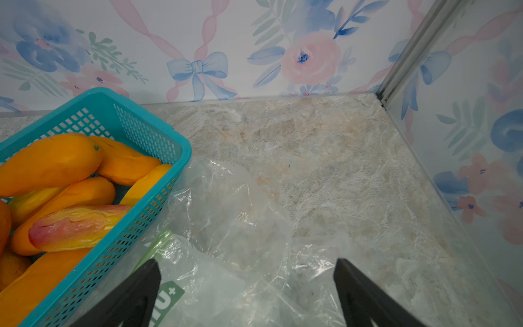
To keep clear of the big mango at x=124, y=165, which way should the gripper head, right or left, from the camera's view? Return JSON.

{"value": "right"}

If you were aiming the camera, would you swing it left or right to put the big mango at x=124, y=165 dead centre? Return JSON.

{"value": "left"}

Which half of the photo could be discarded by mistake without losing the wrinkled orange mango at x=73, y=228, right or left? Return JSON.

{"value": "right"}

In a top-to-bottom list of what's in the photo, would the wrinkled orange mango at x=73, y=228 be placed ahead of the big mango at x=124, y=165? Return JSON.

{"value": "no"}

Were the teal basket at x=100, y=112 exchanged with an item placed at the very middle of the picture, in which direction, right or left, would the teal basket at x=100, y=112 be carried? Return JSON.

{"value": "right"}

